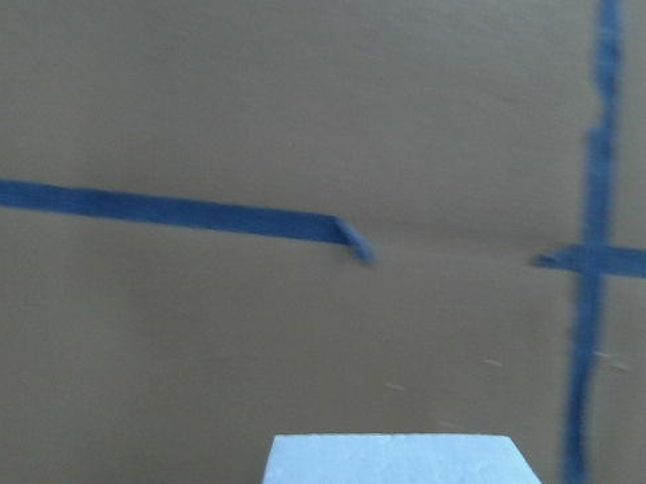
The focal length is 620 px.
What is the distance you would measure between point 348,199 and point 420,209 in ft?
0.09

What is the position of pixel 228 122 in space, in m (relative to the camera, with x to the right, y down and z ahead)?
(-0.034, -0.043, 0.221)

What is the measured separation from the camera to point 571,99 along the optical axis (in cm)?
21.4

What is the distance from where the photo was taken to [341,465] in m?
0.13

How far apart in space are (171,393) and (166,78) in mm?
113

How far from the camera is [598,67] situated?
21.4 cm

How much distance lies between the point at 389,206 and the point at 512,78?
0.205 ft

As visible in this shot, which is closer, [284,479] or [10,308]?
[284,479]

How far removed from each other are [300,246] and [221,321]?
39 mm

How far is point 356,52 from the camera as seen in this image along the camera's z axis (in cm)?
21.8

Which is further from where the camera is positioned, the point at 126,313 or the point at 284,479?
the point at 126,313

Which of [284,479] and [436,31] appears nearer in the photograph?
[284,479]

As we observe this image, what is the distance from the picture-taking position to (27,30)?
0.22m

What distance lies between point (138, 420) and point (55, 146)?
0.10 m

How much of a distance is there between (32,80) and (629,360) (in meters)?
0.23

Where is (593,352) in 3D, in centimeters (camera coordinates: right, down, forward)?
(9.5, 3.9, 21.6)

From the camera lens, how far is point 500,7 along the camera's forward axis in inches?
8.46

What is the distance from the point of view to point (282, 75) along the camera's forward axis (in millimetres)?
219

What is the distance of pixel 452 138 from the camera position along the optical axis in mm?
217

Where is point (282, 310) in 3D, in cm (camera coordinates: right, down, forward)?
(-1.4, 2.5, 22.1)

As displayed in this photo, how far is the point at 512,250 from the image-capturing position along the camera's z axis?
0.22 meters
